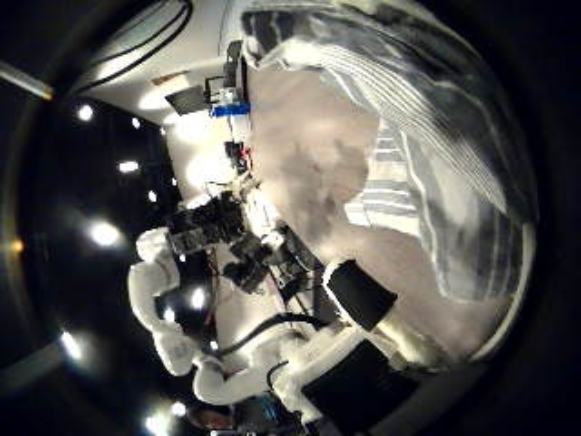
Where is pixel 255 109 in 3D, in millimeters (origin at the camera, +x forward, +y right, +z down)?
(626, -169, -574)

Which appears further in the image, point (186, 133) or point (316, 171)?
point (186, 133)

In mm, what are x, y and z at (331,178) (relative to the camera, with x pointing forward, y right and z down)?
(277, 96, -76)

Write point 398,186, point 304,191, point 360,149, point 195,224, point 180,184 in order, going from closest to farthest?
1. point 398,186
2. point 360,149
3. point 195,224
4. point 304,191
5. point 180,184

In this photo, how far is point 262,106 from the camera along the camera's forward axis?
0.517 m

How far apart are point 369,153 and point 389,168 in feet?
0.221

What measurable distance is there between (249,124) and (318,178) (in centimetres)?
72.9

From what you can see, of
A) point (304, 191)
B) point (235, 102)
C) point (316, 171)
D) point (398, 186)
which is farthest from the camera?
point (235, 102)

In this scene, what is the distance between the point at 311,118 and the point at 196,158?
186.40 inches

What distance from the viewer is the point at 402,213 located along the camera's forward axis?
0.398 ft

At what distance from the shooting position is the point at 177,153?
3350 mm

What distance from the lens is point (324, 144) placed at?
0.263m

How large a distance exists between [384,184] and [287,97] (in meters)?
0.371

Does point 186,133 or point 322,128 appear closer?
point 322,128

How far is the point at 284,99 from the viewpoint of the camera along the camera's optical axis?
336mm

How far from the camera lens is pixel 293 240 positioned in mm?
1726

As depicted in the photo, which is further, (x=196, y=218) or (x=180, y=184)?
(x=180, y=184)

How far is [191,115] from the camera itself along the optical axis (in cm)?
301.3

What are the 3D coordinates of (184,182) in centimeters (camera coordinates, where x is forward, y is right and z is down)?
(382.7, -337.4, -106.5)

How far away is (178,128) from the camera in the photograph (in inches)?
119.28

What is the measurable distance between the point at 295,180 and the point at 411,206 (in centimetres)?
36.3

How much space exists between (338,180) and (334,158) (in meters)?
0.044

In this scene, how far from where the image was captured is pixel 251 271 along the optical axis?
0.814ft
